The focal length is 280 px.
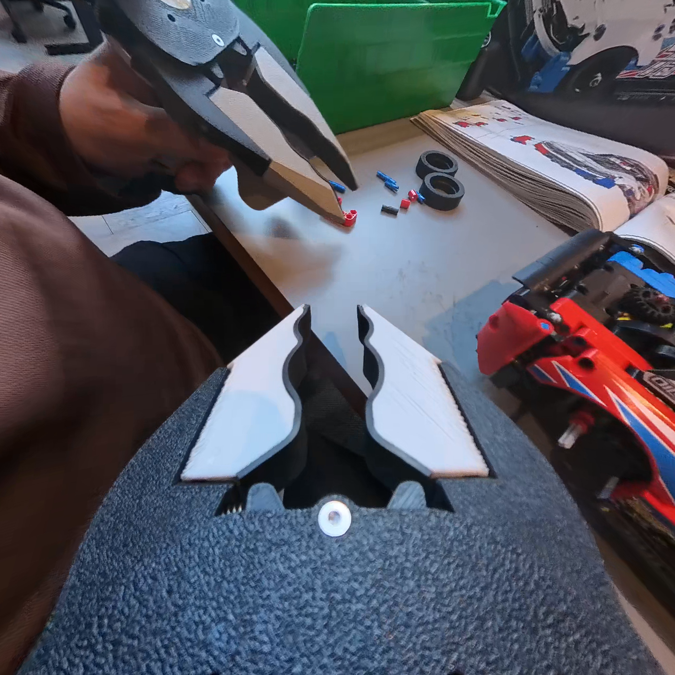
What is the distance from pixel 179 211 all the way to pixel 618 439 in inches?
56.73

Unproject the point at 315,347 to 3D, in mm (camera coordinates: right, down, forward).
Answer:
(-15, 7, 196)

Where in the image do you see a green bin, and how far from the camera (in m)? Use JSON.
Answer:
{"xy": [383, 62], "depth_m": 0.287}

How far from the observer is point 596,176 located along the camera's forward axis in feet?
0.973

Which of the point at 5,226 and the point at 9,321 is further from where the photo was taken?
the point at 5,226

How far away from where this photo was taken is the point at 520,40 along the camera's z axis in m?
0.402

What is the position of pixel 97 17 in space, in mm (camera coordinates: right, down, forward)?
(-109, -145, 129)

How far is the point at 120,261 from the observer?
32.0 centimetres

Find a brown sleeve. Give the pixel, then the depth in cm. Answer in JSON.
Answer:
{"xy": [43, 255], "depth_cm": 13.0}

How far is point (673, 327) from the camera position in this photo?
13.4 centimetres

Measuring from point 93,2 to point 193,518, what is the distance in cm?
23.0

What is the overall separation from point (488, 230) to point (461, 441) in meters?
0.269

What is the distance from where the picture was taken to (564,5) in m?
0.357

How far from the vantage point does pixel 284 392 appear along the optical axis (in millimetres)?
84

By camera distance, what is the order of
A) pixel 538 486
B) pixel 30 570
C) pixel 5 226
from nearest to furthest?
pixel 538 486, pixel 30 570, pixel 5 226

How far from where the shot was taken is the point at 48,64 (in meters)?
0.172

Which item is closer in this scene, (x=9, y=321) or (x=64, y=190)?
(x=9, y=321)

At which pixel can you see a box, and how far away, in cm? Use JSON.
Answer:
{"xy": [599, 44], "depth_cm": 34.9}

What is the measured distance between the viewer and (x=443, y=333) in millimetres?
205

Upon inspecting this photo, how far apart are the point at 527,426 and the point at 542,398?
0.80 inches
